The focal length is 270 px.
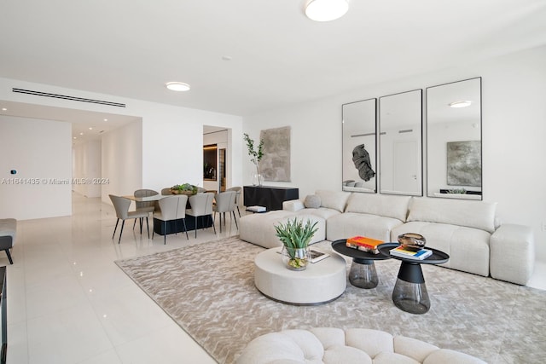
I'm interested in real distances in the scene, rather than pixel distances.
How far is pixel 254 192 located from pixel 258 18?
4.87 metres

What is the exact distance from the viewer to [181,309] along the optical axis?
2531 millimetres

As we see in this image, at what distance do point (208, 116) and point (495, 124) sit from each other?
649 centimetres

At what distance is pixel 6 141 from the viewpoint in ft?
21.6

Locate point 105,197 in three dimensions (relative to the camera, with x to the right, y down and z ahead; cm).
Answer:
(-611, 56, 994)

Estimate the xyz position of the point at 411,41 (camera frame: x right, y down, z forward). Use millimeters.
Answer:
(1793, -1821, 3527)

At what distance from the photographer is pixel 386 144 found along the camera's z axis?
5301 mm

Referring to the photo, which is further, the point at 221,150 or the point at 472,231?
the point at 221,150

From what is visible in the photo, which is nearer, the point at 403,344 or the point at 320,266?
the point at 403,344

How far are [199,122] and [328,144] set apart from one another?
3.73m

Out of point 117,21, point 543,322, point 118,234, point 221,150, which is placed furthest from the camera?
point 221,150

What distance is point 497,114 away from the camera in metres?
4.06

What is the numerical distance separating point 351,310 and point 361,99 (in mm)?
4473

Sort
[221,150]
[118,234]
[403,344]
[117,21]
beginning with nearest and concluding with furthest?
[403,344] < [117,21] < [118,234] < [221,150]

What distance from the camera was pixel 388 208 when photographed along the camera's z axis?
15.3 ft

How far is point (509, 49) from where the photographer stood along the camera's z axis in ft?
12.4

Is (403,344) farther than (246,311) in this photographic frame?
No

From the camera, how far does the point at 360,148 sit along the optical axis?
5684 millimetres

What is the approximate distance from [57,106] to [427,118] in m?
7.09

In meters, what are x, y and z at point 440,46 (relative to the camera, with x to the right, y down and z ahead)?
(2.26, -1.83, 3.68)

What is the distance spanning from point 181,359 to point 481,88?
521 centimetres

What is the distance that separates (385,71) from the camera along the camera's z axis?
4.63 metres

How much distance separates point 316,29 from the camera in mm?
3199
